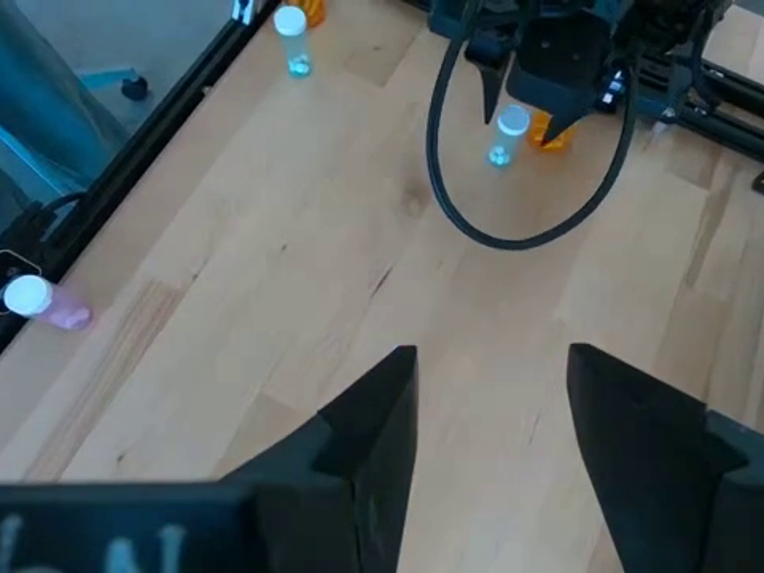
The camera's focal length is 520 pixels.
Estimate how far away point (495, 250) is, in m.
0.459
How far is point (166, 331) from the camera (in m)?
0.410
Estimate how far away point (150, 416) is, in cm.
38.8
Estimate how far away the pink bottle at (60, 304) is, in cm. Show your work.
Real span ≈ 6.2 cm
Edges: (5, 288), (90, 314)
Span in the image = √((90 − 5)² + (314 − 288)²) = 89 px
Depth = focal length × real span / span in the image = 520 × 6.2 / 89 = 36.2 cm
